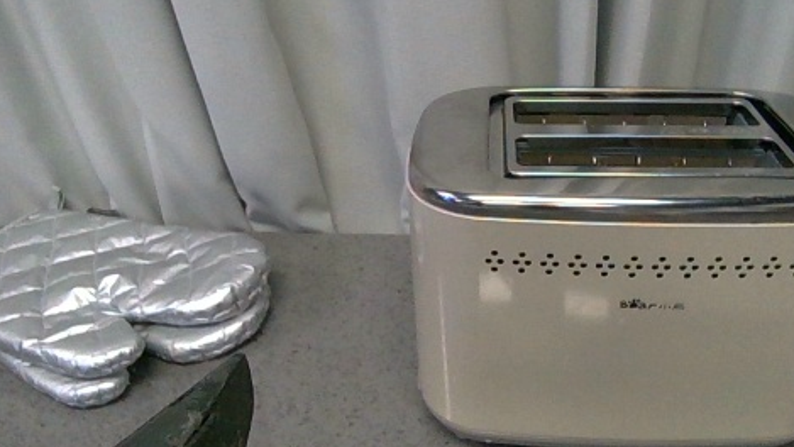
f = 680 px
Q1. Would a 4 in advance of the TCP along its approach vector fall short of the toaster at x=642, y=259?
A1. Yes.

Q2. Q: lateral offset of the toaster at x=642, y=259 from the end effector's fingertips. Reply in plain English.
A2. To line the gripper up with the toaster at x=642, y=259, it needs to move 7.9 cm right.

